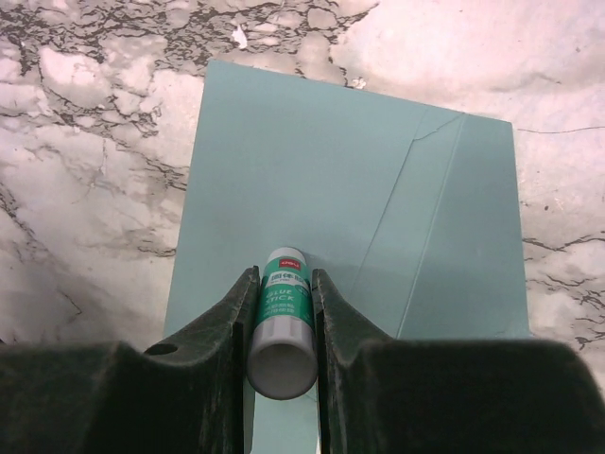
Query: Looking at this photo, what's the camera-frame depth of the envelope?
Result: 163 mm
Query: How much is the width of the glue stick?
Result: 17 mm
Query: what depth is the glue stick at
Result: 104 mm
